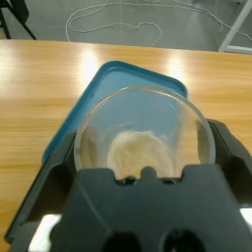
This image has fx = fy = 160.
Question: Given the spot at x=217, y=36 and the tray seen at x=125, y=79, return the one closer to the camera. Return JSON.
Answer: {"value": "tray seen at x=125, y=79"}

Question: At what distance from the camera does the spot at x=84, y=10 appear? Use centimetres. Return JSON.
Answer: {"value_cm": 182.1}

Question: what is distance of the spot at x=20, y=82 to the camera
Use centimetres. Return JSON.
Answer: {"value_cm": 29.5}

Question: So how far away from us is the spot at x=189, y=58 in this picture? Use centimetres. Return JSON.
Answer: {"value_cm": 34.9}

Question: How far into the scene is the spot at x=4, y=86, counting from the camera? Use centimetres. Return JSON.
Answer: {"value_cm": 28.8}

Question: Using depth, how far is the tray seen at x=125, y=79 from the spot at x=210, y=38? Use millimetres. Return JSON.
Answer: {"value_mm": 1870}

